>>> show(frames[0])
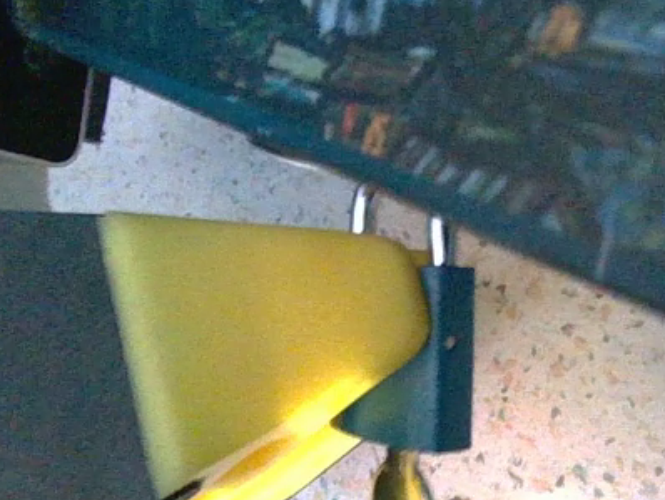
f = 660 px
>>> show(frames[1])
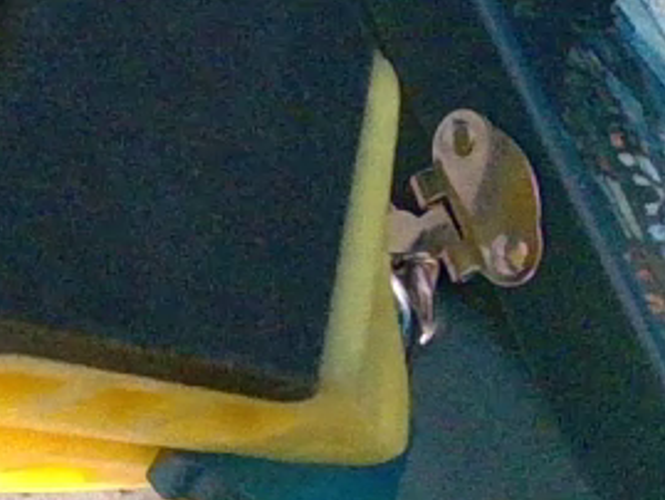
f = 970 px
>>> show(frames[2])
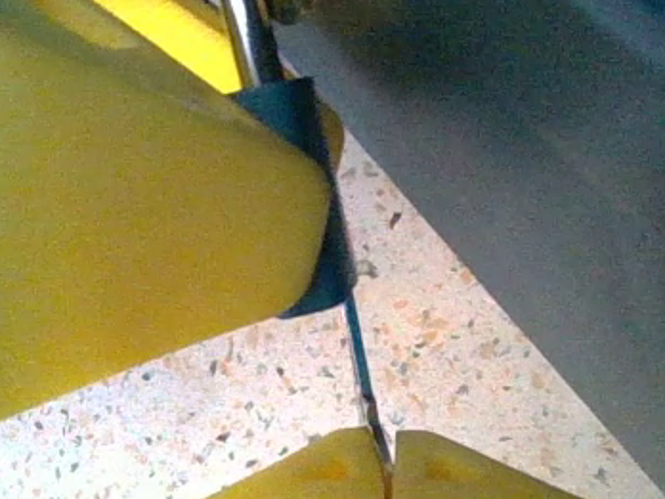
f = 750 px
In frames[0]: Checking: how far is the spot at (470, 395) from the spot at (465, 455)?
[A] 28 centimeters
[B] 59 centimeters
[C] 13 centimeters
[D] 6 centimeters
D
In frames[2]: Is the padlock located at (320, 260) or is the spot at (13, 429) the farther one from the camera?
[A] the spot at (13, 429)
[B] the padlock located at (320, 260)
A
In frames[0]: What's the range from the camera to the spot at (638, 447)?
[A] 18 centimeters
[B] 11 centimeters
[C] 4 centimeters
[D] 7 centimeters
B
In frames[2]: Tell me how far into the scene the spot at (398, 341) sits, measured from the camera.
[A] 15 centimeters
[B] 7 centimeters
A
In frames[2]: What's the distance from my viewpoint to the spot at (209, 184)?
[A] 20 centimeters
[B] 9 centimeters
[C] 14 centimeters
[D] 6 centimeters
D
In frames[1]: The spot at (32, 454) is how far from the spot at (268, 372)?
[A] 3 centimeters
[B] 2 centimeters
A
